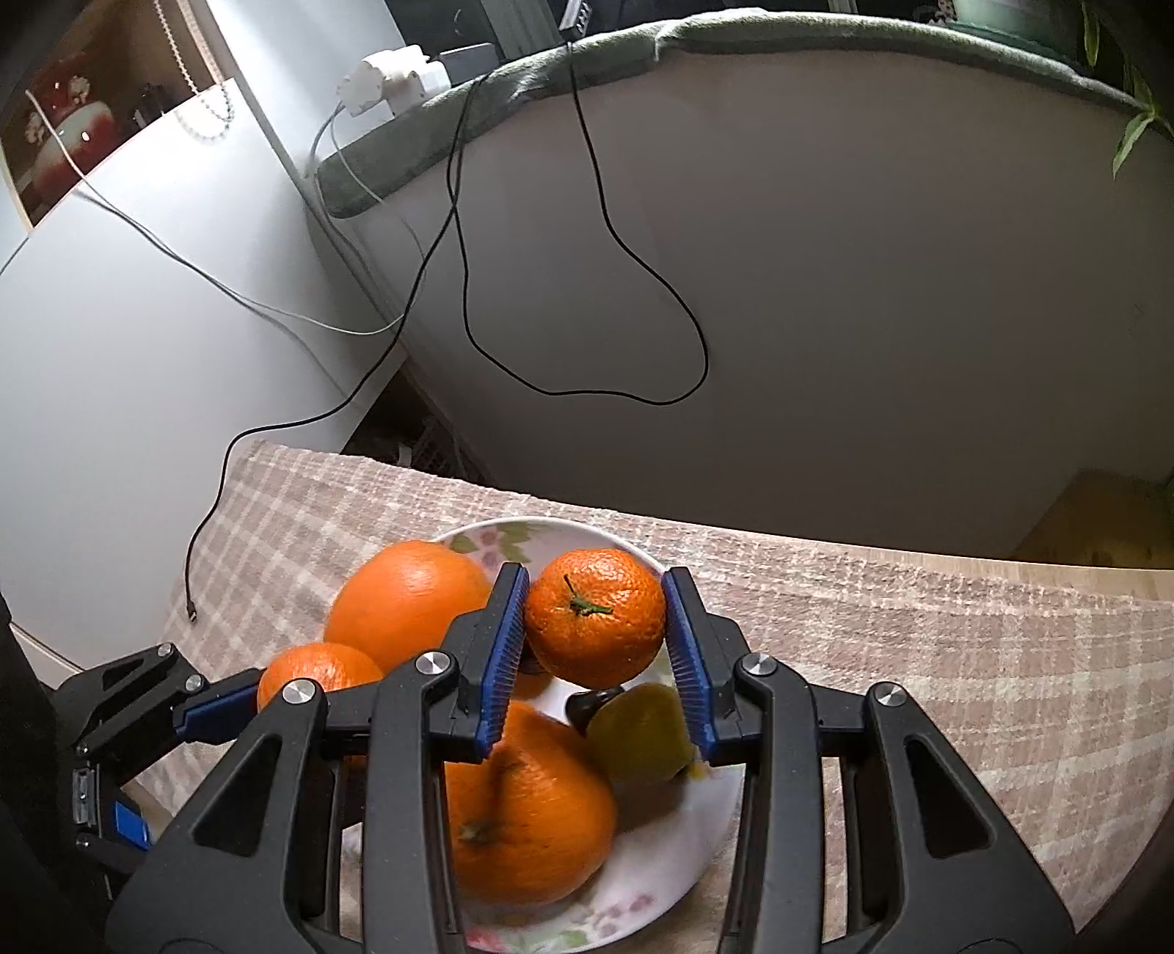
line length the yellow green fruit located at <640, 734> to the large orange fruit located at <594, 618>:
4.5 cm
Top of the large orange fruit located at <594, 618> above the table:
8.4 cm
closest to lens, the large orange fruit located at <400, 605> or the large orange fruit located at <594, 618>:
the large orange fruit located at <594, 618>
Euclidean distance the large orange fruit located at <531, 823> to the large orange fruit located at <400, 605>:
7.8 cm
